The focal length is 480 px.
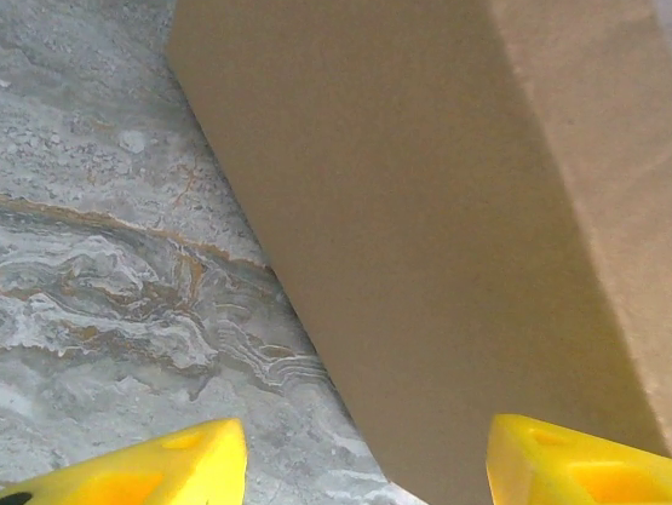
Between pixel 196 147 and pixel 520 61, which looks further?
pixel 196 147

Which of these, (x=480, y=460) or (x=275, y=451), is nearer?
(x=480, y=460)

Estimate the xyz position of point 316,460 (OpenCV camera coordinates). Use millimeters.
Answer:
(-9, 101, 228)

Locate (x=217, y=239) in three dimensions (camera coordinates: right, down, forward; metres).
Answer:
(-0.054, -0.006, 0.222)

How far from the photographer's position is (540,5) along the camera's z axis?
80 mm

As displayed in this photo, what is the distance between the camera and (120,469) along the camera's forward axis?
71mm

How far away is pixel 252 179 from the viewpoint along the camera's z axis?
0.637 ft

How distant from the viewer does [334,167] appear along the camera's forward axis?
13.6 cm

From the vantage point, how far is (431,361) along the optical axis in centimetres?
14.5

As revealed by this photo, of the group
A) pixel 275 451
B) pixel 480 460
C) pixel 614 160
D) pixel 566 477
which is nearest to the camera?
pixel 566 477

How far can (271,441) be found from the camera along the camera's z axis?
0.726ft

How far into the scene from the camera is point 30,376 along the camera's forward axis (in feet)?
0.626

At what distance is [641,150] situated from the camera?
0.087 metres

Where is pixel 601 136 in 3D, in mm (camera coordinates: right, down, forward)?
(48, -21, 83)

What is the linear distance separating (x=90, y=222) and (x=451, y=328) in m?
0.159

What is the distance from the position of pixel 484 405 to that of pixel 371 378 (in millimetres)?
64

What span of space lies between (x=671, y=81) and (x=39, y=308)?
220 mm

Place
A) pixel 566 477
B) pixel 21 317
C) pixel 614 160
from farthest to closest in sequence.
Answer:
pixel 21 317
pixel 614 160
pixel 566 477

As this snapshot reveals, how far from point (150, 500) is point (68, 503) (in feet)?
0.038

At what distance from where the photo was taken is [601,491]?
0.221 ft

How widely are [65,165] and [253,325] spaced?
0.105m

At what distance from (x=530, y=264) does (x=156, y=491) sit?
0.246 feet
